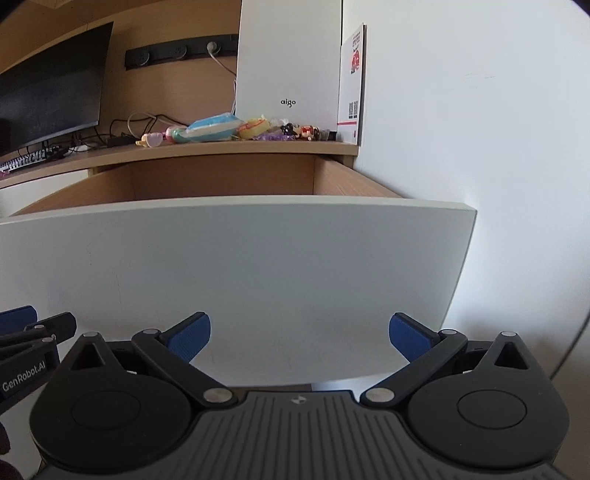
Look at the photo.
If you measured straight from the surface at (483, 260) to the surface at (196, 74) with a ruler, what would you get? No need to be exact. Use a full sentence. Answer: The vector from the surface at (483, 260) to the surface at (196, 74) has a length of 39 inches.
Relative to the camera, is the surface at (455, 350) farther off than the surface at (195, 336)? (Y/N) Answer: N.
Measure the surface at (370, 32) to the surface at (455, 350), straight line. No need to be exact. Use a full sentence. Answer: A straight line from the surface at (370, 32) to the surface at (455, 350) would be 17 inches long.
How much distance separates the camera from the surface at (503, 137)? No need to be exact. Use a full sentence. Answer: By my estimate, the surface at (503, 137) is 6 inches from the camera.
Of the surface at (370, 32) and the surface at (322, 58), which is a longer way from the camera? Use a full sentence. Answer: Of the two, the surface at (370, 32) and the surface at (322, 58), the farther is the surface at (322, 58).
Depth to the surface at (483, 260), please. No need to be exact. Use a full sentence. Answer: The surface at (483, 260) appears at a camera distance of 7 inches.
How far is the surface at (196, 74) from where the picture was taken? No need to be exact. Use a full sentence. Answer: In camera coordinates, the surface at (196, 74) has a depth of 30 inches.
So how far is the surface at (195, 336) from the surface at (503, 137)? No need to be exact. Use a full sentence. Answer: Measured point to point, the surface at (195, 336) and the surface at (503, 137) are 9 inches apart.
